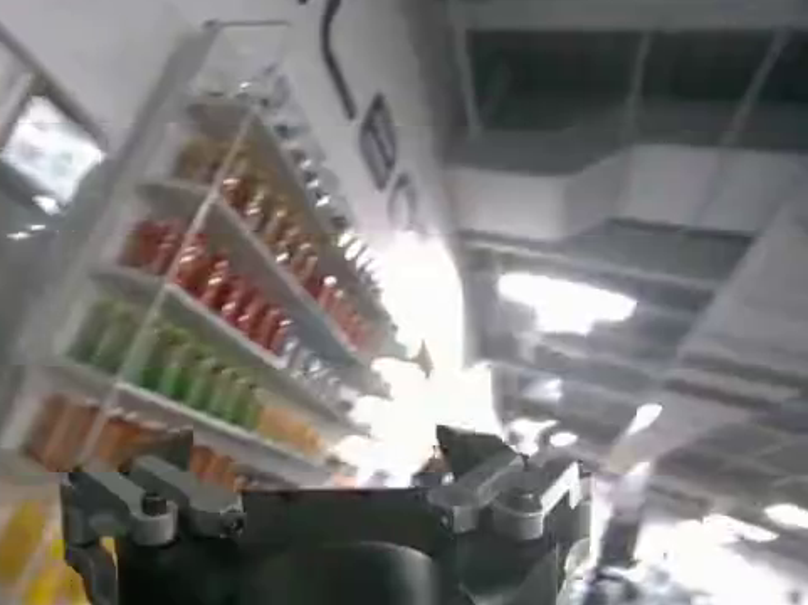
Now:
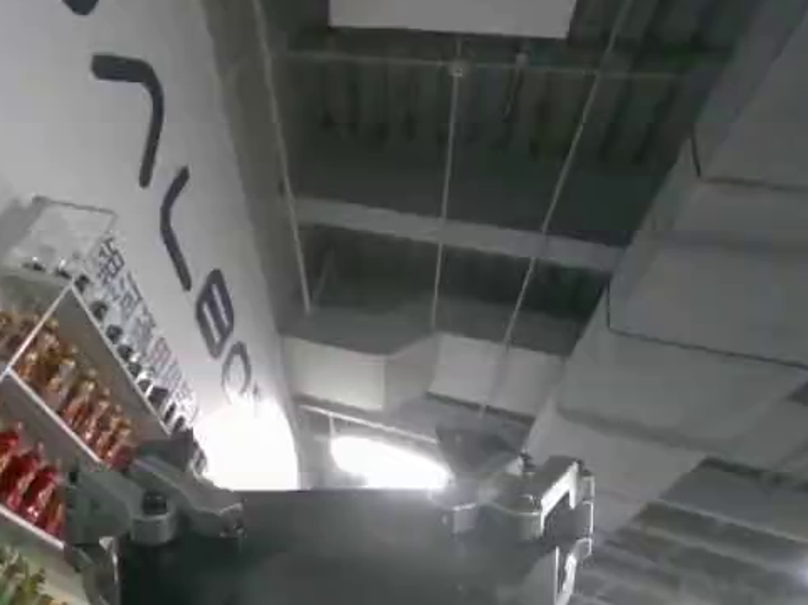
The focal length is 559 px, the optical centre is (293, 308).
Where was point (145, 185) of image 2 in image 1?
[303, 1]
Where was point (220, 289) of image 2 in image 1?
[383, 116]
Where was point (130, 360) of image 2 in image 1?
[312, 185]
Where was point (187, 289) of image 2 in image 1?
[351, 117]
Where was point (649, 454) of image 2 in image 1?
out of view
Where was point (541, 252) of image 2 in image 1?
[797, 19]
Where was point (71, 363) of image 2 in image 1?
[263, 188]
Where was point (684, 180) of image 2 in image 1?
out of view
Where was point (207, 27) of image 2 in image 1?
out of view
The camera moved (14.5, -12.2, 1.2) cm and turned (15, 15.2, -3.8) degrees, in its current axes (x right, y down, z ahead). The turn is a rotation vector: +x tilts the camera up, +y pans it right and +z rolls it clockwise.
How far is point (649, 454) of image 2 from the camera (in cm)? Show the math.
In image 1: out of view, so can't triangulate
Estimated depth ≈ 438.9 cm
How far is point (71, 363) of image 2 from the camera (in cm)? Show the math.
In image 1: (263, 188)
Lens distortion: small
Corrected for the turn = (263, 188) rotated by (-15, -15.2, 3.8) degrees = (114, 328)
Parallax in x = 114 − 71 = 43 px
Pixels from centre = 114 − 293 = -179 px
Depth = (focal length × move right − pixels from centre × move ahead) ÷ parallax = (559 × 14.5 − (-179) × 1.2) ÷ 43 = (8105.5 − (-214.8)) ÷ 43 = 8320.3 ÷ 43 = 193.5 cm
